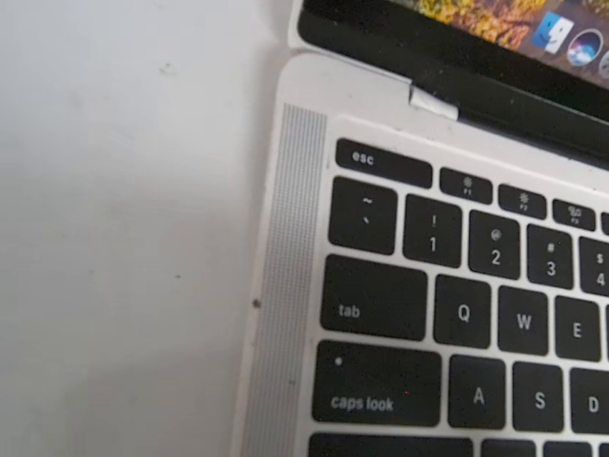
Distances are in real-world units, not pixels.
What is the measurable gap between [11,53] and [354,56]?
0.241 ft

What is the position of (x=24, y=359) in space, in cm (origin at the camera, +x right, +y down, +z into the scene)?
(-5.0, 2.4, 10.3)

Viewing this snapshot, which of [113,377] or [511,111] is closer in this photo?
[113,377]

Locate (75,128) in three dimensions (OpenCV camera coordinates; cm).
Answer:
(-4.6, -1.9, 11.7)

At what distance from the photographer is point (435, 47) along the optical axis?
12.5cm

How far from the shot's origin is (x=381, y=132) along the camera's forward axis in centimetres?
13.0

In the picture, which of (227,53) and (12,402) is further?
(227,53)

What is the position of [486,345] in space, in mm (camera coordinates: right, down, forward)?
(48, 29, 120)

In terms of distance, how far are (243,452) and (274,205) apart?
51mm

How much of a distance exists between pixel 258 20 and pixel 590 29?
8.5cm

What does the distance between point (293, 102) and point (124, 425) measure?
0.08 metres

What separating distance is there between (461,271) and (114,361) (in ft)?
0.27

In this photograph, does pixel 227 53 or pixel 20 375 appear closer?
pixel 20 375

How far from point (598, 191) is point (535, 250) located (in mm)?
34

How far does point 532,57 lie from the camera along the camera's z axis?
12.5cm

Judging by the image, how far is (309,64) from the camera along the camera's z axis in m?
0.13

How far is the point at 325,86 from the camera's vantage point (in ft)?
0.43

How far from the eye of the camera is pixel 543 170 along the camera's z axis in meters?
0.14

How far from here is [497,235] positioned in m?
0.13

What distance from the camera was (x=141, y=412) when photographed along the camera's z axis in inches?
4.09

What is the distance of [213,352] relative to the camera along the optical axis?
10.9 centimetres
